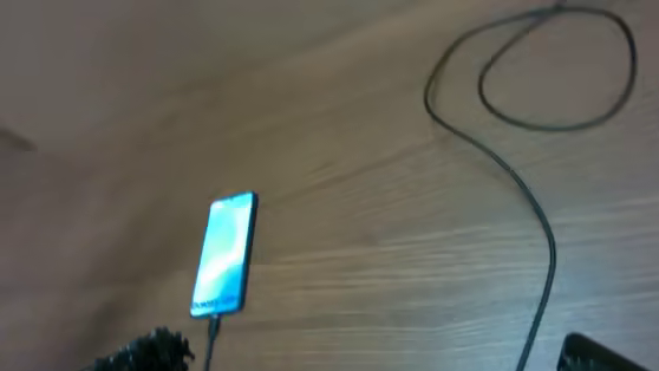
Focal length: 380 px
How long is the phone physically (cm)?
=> Roughly 15.9 cm.
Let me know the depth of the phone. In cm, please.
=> Roughly 48.8 cm.
